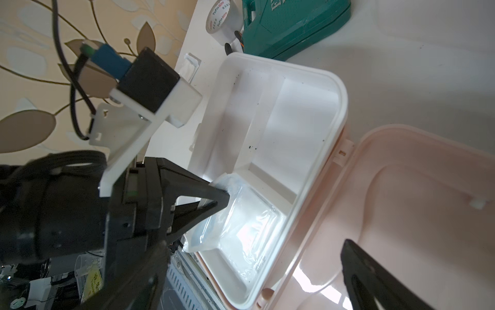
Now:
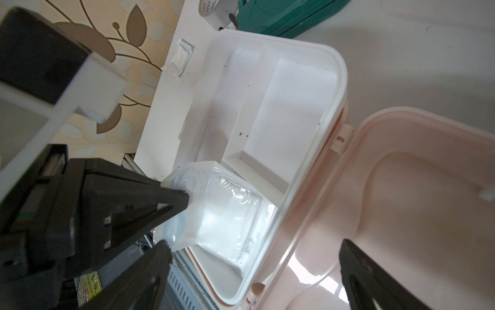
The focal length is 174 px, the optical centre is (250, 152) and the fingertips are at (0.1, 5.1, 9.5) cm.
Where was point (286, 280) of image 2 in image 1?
[293, 287]
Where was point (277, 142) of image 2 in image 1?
[283, 154]
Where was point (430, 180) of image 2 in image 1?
[426, 191]
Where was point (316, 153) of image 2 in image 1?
[321, 165]
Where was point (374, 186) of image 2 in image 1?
[375, 195]
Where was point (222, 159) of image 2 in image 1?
[233, 170]
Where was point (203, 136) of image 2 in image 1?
[213, 148]
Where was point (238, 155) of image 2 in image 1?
[247, 167]
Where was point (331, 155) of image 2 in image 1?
[334, 167]
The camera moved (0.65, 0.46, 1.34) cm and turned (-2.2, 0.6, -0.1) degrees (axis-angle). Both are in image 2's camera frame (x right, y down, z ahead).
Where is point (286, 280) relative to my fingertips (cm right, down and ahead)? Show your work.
Match in image 1: (293, 287)
Lens distortion: small
Without the rotation = (293, 287) rotated by (2.2, -0.6, 0.1) degrees = (290, 276)
Parallax in x = 290 − 286 = 4 px, too small to triangulate
Depth ≈ 15.7 cm
Right of the camera ≈ 3.2 cm
Down from the camera ≈ 10.8 cm
From the fingertips = (right, down, depth) − fingertips = (3.2, 10.8, 15.7) − (0.1, 5.1, 9.5) = (3.1, 5.7, 6.2) cm
Would the fingertips close on that exact spot? no
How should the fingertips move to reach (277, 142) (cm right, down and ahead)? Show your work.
Match in image 1: (283, 154)
Lens distortion: small
Without the rotation = (283, 154) rotated by (2.2, -0.6, 0.1) degrees = (281, 147)
Parallax in y = 147 − 142 = 5 px, too small to triangulate
Depth ≈ 16.9 cm
Right of the camera = (x − centre x) × depth ÷ focal length = (277 − 250) × 16.9 ÷ 174 = 2.6 cm
Down from the camera = (y − centre y) × depth ÷ focal length = (142 − 152) × 16.9 ÷ 174 = -1.0 cm
From the fingertips = (right, down, depth) − fingertips = (2.6, -1.0, 16.9) − (0.1, 5.1, 9.5) = (2.5, -6.1, 7.4) cm
Would the fingertips close on that exact spot? no
